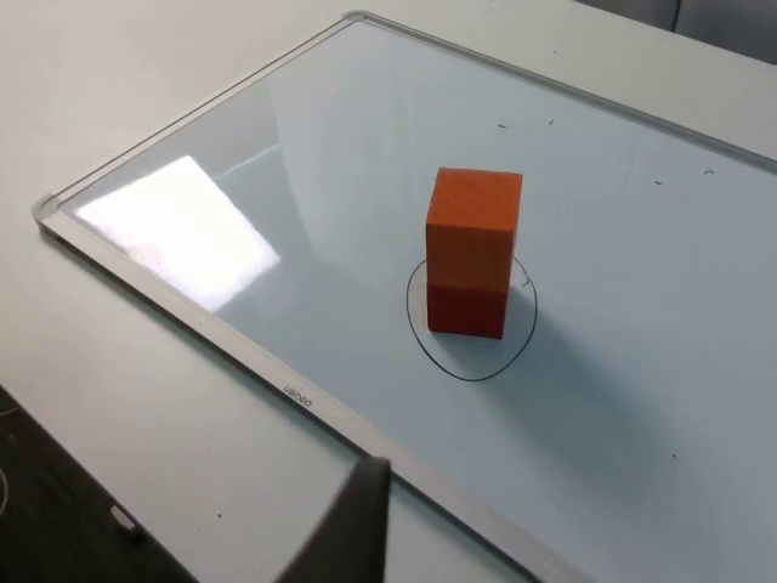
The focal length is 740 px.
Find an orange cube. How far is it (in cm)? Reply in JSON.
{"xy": [476, 203], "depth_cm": 41.7}
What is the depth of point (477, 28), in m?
0.762
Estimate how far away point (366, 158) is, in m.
0.617
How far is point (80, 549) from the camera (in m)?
1.239
